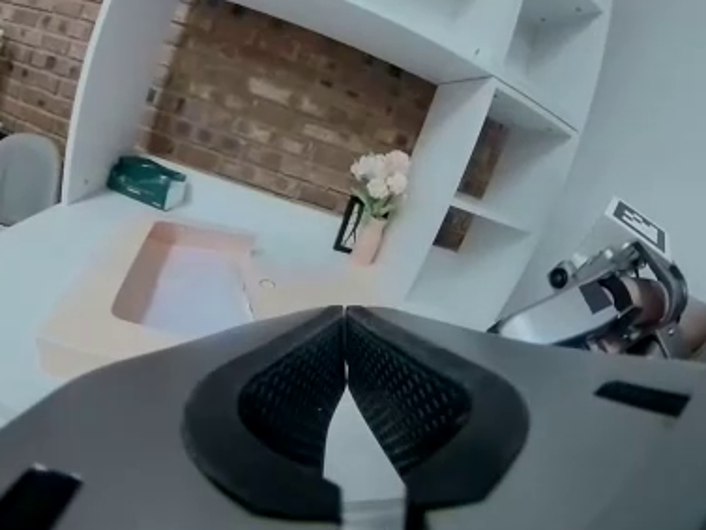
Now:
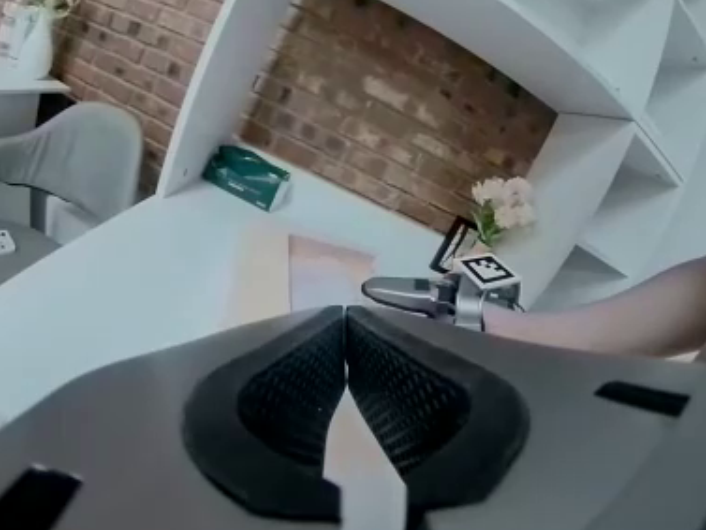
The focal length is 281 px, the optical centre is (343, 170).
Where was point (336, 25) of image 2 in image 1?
[217, 35]
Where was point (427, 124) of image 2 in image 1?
[313, 114]
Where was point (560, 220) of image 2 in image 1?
[437, 185]
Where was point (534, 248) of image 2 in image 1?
[418, 216]
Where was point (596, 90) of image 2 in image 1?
[444, 54]
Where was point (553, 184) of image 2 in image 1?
[430, 153]
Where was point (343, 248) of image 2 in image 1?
[216, 231]
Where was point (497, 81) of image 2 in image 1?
[375, 65]
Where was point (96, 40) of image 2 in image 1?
[20, 77]
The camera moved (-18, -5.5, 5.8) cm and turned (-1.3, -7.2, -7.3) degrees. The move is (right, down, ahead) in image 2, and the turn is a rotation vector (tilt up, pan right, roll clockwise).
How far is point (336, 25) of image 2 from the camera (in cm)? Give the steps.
Match in image 1: (217, 35)
Lens distortion: too large to triangulate
Estimated depth ≈ 63.6 cm
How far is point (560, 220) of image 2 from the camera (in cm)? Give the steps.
Match in image 1: (437, 185)
Lens distortion: too large to triangulate
Estimated depth ≈ 48.7 cm
